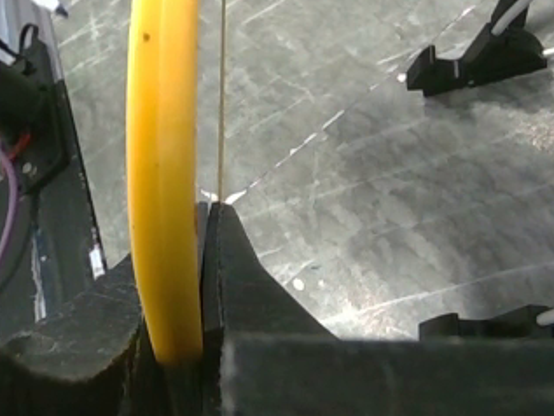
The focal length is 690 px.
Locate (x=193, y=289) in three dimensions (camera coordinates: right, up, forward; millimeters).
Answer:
(-10, -9, 79)

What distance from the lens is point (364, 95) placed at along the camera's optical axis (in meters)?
0.44

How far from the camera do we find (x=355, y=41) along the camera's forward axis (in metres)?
0.47

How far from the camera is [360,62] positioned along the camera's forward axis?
454mm

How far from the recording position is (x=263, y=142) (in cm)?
47.7

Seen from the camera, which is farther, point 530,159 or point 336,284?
point 336,284

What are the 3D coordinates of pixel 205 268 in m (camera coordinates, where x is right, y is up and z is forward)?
(-0.011, -0.009, 0.105)

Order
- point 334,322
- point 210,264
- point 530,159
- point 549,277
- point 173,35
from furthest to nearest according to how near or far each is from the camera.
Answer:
point 334,322 → point 530,159 → point 549,277 → point 210,264 → point 173,35

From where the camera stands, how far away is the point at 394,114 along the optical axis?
16.67 inches

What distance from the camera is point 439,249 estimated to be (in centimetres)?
37.4

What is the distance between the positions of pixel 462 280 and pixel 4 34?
0.65m

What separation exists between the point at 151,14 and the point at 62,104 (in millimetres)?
614

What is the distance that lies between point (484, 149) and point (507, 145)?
0.040 feet

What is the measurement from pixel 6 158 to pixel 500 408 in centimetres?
65.9

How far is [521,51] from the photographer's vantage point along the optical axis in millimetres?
363

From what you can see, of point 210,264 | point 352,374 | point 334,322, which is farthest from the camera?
point 334,322

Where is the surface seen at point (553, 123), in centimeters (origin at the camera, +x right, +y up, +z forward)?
(14.3, 4.5, 36.4)

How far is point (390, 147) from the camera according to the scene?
41.6 centimetres

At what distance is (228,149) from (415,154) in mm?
146

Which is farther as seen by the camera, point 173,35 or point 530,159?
point 530,159

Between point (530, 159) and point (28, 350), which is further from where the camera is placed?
point (530, 159)

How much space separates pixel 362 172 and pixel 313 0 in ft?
0.52

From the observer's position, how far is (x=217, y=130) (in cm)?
50.5
